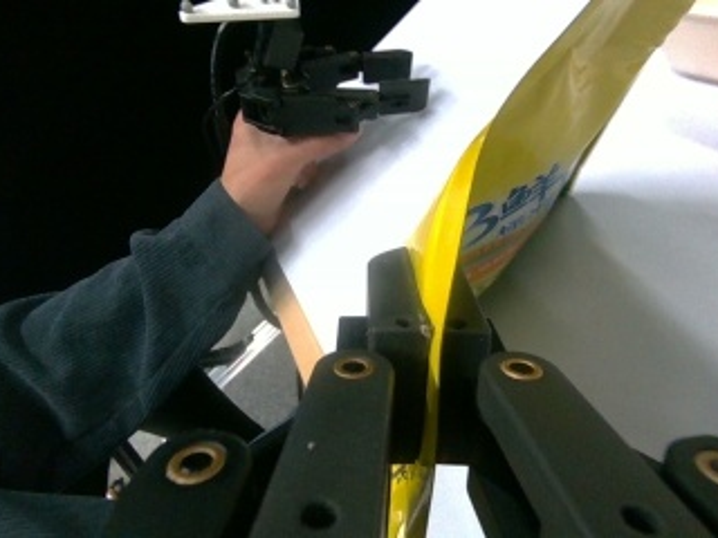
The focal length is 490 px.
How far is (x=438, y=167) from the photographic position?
334 millimetres

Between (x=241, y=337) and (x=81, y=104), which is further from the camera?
(x=241, y=337)

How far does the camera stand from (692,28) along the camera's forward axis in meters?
0.213

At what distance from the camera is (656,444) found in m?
0.173

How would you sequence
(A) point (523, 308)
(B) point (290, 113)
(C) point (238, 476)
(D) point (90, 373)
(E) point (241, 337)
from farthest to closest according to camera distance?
(E) point (241, 337) → (D) point (90, 373) → (B) point (290, 113) → (A) point (523, 308) → (C) point (238, 476)

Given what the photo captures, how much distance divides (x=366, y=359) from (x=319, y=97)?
29.7 centimetres

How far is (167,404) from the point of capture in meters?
0.463

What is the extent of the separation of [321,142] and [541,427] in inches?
12.98

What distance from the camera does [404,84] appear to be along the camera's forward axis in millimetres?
355

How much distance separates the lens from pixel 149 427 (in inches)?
18.70

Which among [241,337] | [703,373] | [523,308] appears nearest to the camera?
[703,373]

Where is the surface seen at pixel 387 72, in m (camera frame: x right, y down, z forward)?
(0.023, -0.160, 0.395)

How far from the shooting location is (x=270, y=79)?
34.4cm

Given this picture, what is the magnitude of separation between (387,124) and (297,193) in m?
0.100

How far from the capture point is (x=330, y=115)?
1.119 ft

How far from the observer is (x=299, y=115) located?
0.340 metres

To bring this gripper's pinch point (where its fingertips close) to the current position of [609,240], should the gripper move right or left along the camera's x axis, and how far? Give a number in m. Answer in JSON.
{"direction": "right", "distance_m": 0.107}

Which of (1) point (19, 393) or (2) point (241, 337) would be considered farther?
(2) point (241, 337)

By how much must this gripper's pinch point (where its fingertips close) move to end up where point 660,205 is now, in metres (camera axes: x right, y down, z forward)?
(0.128, -0.035, 0.107)

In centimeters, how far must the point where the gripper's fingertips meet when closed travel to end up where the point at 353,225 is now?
25.2

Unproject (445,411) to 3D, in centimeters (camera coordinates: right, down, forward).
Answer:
(1.5, 2.4, 8.2)

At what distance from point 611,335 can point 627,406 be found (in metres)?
0.031

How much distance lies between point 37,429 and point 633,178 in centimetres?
45.4

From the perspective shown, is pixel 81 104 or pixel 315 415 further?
pixel 81 104

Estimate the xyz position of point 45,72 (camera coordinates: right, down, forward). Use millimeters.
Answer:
(-496, -312, 768)

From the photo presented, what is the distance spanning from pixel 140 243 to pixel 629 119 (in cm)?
34.1

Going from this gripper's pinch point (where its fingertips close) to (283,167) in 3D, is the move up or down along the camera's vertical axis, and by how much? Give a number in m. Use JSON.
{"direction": "up", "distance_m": 0.083}
